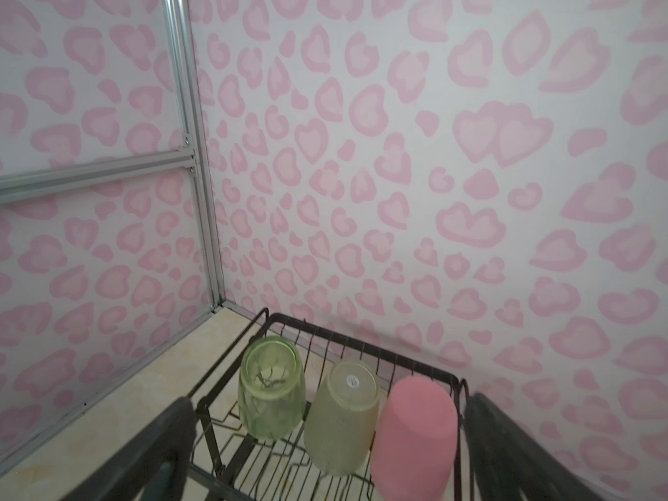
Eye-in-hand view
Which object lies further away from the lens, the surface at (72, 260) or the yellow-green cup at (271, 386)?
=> The surface at (72, 260).
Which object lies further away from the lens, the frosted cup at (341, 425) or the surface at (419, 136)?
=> The surface at (419, 136).
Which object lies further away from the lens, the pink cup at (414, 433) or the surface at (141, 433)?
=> The pink cup at (414, 433).
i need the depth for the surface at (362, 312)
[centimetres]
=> 62 centimetres.
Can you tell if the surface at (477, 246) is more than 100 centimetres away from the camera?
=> No.
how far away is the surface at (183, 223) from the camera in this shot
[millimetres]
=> 693 millimetres.
